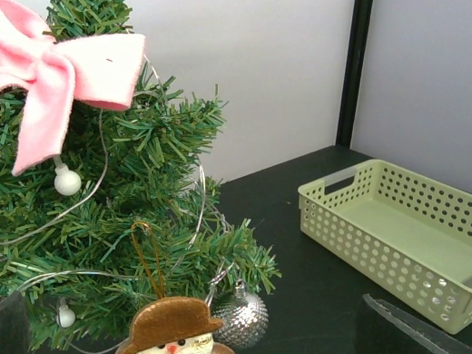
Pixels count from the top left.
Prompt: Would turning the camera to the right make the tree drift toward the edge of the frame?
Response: yes

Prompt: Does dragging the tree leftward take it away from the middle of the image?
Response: yes

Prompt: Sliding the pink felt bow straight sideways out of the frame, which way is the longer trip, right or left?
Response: right

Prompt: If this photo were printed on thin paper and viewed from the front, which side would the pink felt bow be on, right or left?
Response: left

